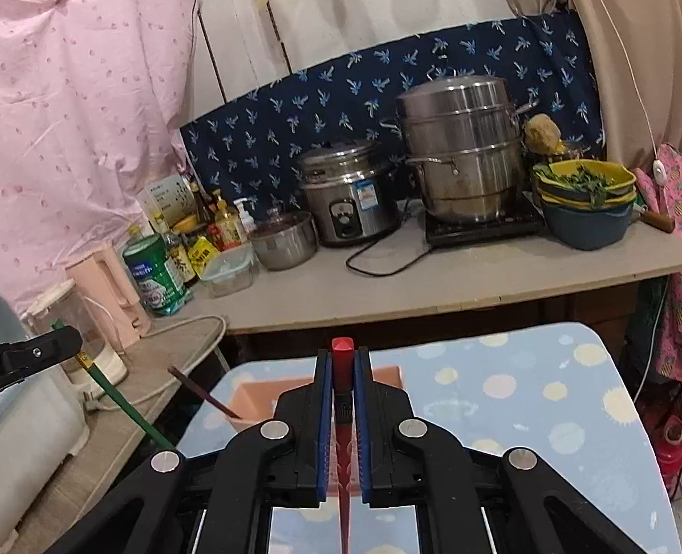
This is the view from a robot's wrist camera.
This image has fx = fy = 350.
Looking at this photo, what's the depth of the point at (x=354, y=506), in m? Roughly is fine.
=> 0.34 metres.
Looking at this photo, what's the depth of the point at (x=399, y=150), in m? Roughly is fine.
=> 1.06 metres.
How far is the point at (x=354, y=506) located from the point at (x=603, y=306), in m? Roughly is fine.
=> 0.69 metres.
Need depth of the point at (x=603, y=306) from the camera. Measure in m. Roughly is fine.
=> 0.65 metres.
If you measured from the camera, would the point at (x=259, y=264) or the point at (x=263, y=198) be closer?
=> The point at (x=259, y=264).
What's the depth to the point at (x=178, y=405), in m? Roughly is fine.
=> 0.68 metres.
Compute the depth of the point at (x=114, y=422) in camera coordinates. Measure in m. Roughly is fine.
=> 0.49 metres.
